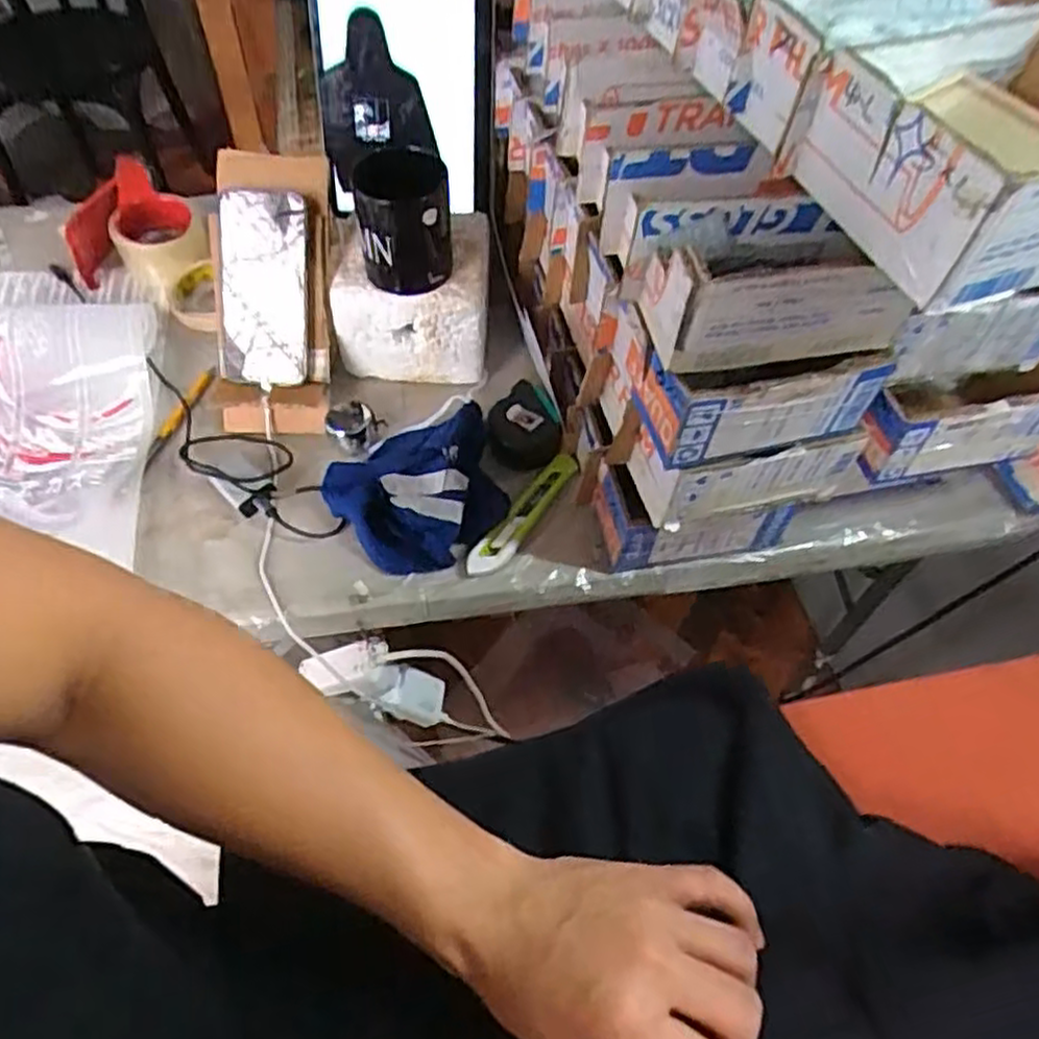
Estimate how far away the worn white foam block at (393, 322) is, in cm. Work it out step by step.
Opposite edges: (456, 215), (455, 385)
True size across the line of sight ≈ 17.3 cm
Apparent size = √((456 - 455)² + (385 - 215)²) = 170 px
Focal length ≈ 770 px
Distance from the camera = focal length · true size / apparent size = 770 · 17.3 / 170 = 78.4 cm
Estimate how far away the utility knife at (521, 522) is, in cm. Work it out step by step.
Opposite edges: (575, 460), (471, 577)
True size across the line of sight ≈ 14.1 cm
Apparent size = √((575 - 471)² + (577 - 460)²) = 157 px
Distance from the camera = focal length · true size / apparent size = 770 · 14.1 / 157 = 69.2 cm
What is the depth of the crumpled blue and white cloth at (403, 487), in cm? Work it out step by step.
Opposite edges: (324, 502), (485, 427)
True size across the line of sight ≈ 15.7 cm
Apparent size = √((485 - 324)² + (502 - 427)²) = 178 px
Distance from the camera = focal length · true size / apparent size = 770 · 15.7 / 178 = 67.9 cm
